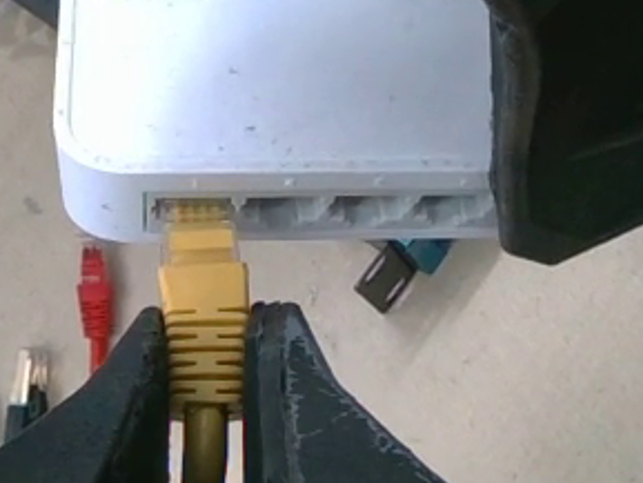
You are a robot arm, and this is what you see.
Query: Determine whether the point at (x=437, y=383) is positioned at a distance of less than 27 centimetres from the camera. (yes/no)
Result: No.
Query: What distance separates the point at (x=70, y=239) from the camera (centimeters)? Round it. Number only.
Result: 41
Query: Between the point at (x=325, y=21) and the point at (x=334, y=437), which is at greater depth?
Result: point at (x=325, y=21)
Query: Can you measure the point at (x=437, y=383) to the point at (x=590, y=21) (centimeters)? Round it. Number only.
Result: 25
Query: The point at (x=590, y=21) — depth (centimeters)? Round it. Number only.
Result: 11
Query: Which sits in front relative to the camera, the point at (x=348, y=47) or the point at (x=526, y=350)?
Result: point at (x=348, y=47)
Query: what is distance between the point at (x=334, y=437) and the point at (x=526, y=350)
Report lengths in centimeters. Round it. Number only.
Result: 26
